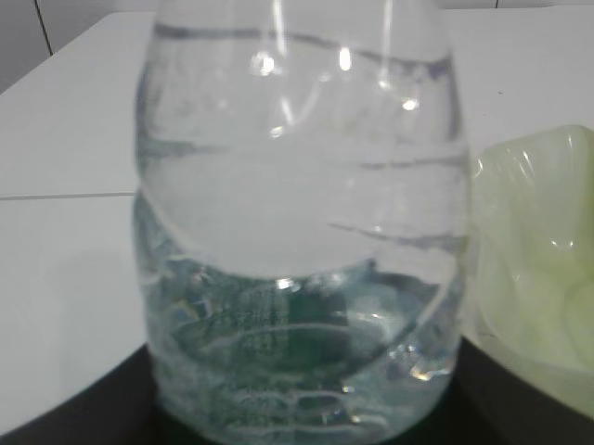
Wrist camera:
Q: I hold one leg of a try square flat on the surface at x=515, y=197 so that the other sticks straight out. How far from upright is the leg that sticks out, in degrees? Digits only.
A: 49
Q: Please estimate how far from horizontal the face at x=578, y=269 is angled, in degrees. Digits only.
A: 19
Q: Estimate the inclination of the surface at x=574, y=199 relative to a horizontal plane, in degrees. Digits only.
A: 51
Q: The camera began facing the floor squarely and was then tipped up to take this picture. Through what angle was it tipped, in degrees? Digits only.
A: 54
